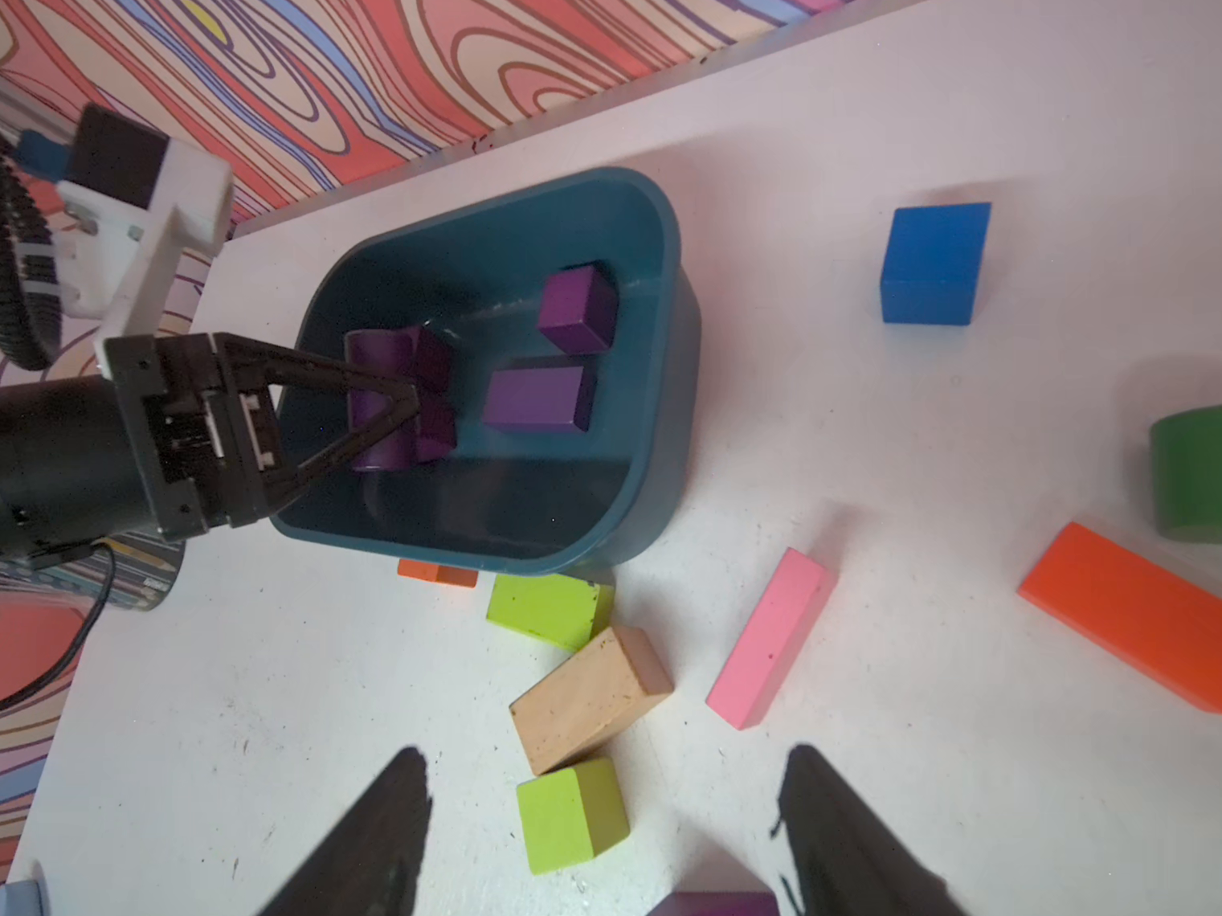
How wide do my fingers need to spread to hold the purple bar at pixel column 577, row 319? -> Approximately 0.039 m.
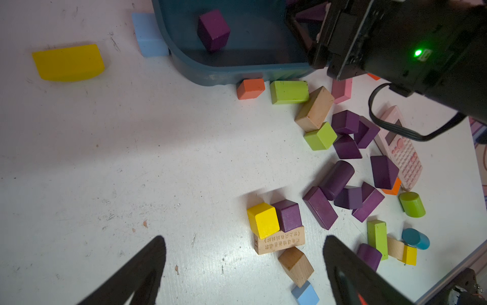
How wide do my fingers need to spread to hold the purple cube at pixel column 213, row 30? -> Approximately 0.037 m.
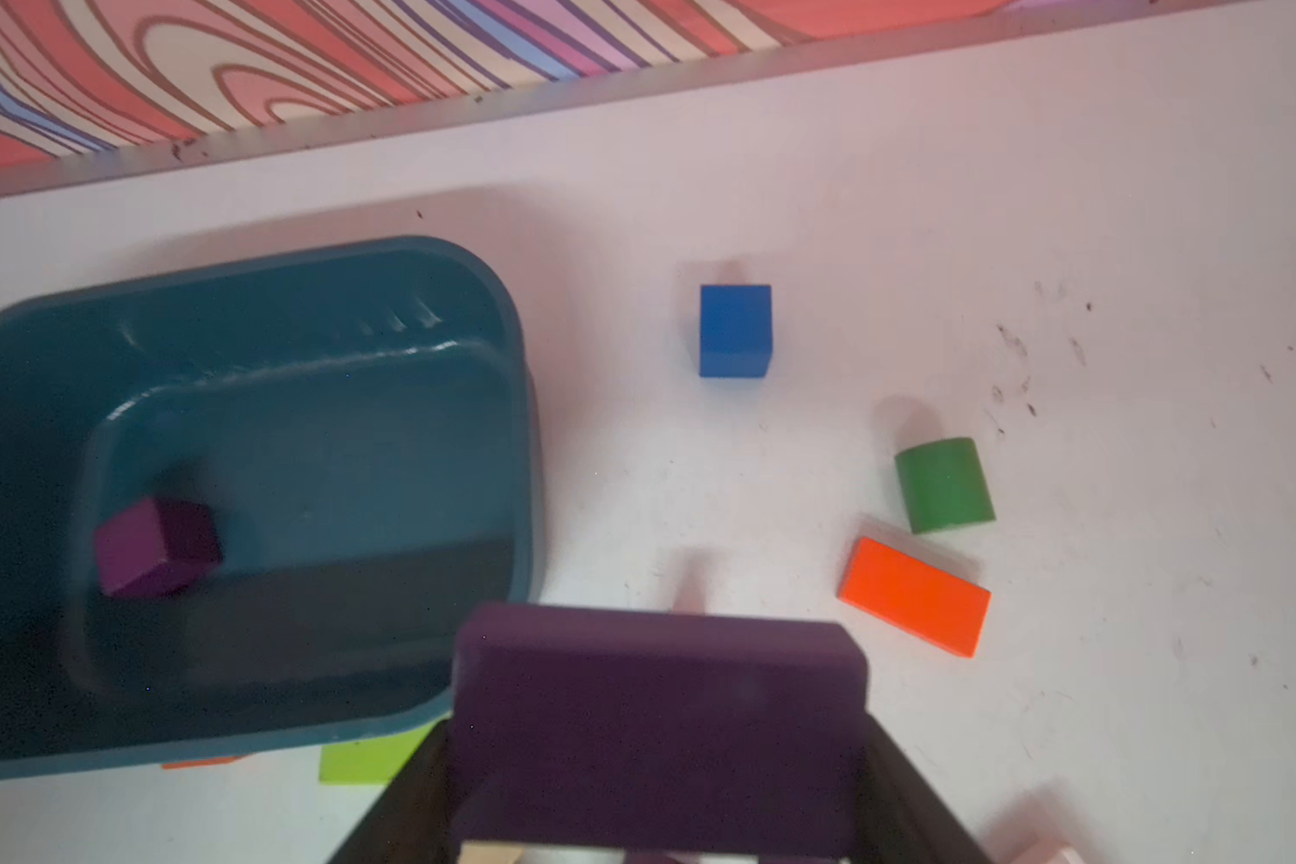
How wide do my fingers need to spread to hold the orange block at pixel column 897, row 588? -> Approximately 0.025 m.
